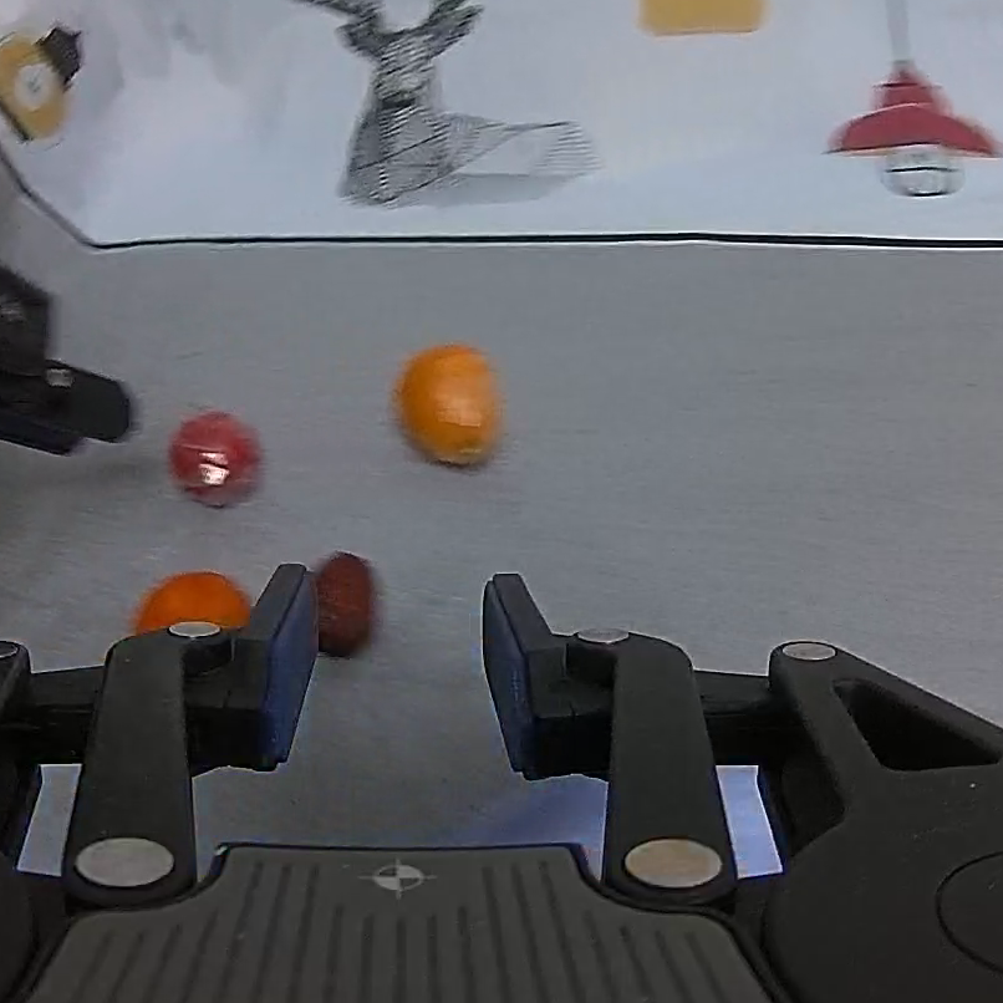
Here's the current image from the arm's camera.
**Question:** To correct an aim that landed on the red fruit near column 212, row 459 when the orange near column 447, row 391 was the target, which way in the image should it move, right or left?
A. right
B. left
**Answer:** A

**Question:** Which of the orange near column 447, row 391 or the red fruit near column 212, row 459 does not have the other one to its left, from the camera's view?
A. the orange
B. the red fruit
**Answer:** B

